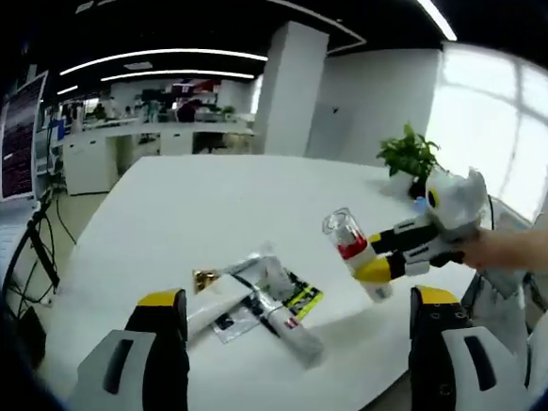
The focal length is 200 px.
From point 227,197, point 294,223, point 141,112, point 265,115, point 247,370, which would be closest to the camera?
point 247,370

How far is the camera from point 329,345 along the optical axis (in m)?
0.223

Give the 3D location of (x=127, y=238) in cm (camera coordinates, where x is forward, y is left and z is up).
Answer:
(35.2, 32.9, -7.1)

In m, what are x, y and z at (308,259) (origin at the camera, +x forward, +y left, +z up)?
(0.397, -0.070, -0.112)

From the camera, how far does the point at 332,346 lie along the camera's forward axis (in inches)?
8.69

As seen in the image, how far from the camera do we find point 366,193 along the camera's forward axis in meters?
0.846

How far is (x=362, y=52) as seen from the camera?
2.274 m

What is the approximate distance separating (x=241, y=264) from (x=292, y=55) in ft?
9.396

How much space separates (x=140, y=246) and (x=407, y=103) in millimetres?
2824

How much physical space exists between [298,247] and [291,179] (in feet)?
1.544

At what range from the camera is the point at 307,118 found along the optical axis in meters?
2.803

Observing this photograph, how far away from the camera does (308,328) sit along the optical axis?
0.250 meters

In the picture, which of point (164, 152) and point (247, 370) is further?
point (164, 152)

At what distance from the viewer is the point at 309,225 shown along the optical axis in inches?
20.46

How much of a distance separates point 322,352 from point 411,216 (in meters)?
0.715

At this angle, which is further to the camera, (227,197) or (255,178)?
(255,178)

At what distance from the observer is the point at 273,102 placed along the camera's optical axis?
2488 mm

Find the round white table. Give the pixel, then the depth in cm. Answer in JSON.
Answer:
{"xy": [188, 200], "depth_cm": 55.1}
